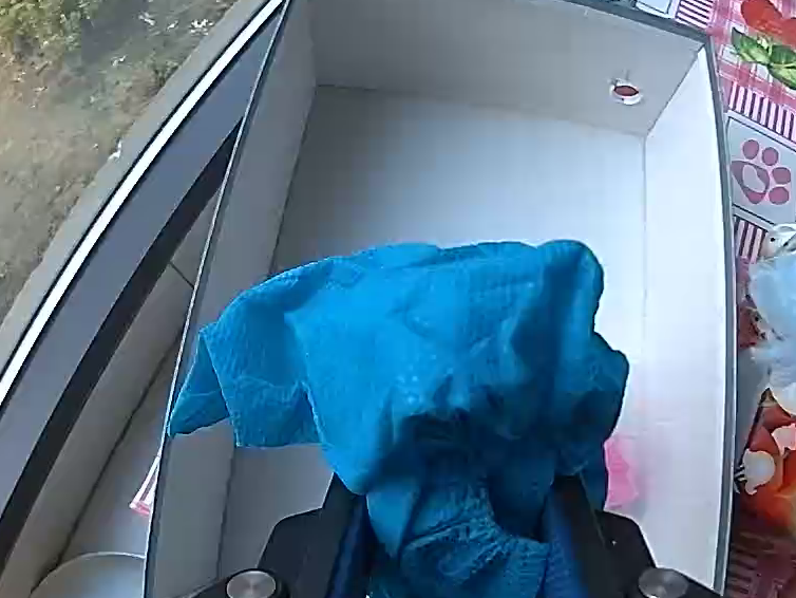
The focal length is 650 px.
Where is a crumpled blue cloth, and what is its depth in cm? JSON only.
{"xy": [404, 359], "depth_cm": 8.7}
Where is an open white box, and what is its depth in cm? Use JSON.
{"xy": [679, 171], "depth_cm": 31.0}
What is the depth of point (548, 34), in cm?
30.6
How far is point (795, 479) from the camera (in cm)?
24.9
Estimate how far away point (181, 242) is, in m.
0.752
